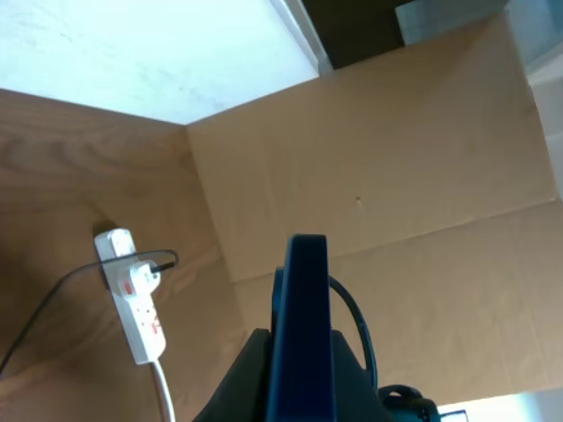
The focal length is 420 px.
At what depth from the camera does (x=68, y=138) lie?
636 millimetres

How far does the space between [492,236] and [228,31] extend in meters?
0.682

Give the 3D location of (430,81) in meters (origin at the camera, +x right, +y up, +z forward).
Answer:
(0.320, 0.278, 0.875)

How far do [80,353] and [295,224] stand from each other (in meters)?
0.559

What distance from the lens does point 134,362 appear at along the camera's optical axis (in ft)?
2.107

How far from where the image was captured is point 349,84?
92.3cm

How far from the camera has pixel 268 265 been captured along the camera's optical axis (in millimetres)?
1031

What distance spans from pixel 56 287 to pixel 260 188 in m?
0.549

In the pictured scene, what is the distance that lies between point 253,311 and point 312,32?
66.9 cm

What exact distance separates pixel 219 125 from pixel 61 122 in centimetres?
43.2

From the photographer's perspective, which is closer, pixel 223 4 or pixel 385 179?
pixel 223 4

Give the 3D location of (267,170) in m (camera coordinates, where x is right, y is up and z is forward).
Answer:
(-0.033, 0.097, 1.002)

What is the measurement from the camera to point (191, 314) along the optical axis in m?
0.836

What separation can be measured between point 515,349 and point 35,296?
0.918 m

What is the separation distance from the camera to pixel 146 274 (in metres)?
0.627

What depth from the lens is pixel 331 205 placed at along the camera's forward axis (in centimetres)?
97.1

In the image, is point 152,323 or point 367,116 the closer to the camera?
point 152,323

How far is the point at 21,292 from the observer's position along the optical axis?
0.491 metres

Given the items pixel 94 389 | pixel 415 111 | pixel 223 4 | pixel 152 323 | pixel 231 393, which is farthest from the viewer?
pixel 415 111

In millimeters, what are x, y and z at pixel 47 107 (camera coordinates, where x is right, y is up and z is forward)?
(-335, 149, 609)

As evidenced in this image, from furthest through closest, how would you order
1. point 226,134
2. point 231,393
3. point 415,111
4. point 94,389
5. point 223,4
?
point 226,134
point 415,111
point 94,389
point 223,4
point 231,393

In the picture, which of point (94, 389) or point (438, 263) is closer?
point (94, 389)

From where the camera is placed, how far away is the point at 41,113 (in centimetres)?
59.7
